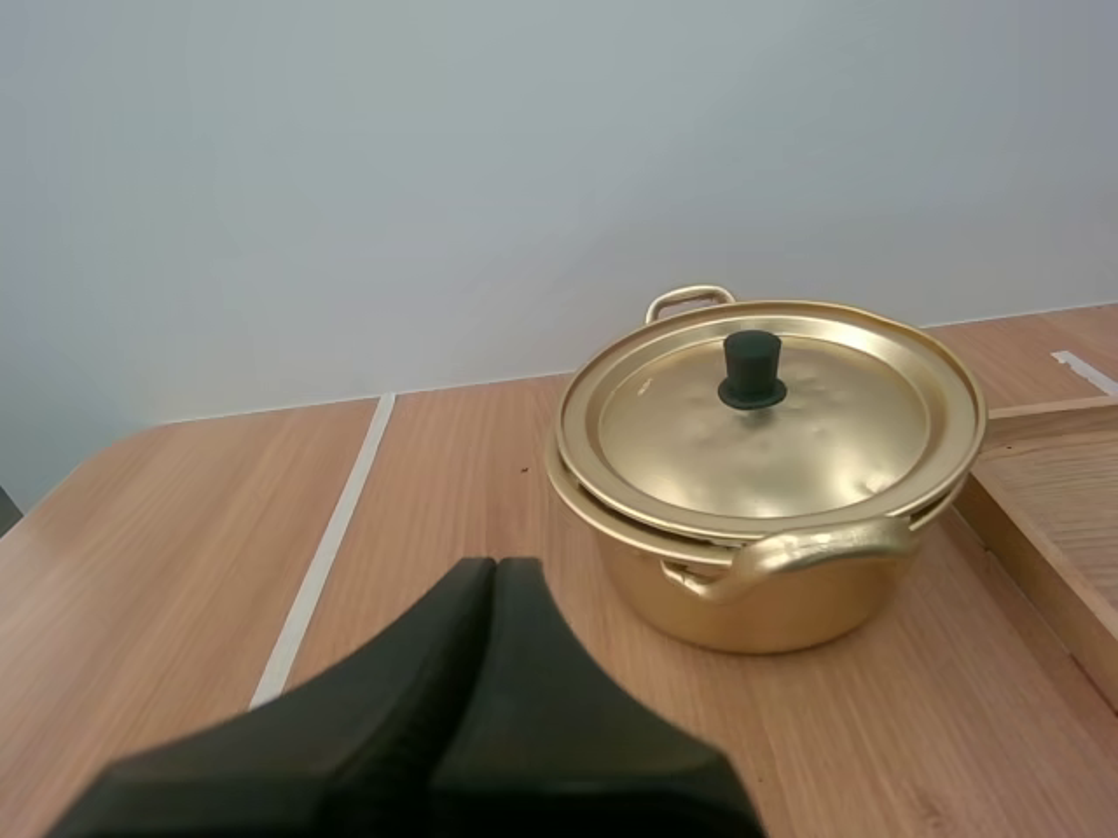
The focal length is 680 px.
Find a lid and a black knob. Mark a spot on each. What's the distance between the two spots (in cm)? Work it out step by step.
Lid: at (736, 419), depth ≈ 27.0 cm
Black knob: at (752, 384), depth ≈ 27.1 cm
Gap in the image plane ≈ 1.5 cm
Depth gap = 27.1 − 27.0 = 0.1 cm
Straight-line distance = √(gap in the image plane² + depth gap²) = √(1.5² + 0.1²) = 1.5 cm
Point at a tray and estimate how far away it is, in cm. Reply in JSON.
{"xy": [1038, 498], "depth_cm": 30.7}
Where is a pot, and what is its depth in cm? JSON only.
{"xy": [759, 454], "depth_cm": 25.3}
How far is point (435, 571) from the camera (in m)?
0.331
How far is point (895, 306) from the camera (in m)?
0.475
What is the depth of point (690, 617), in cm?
25.2
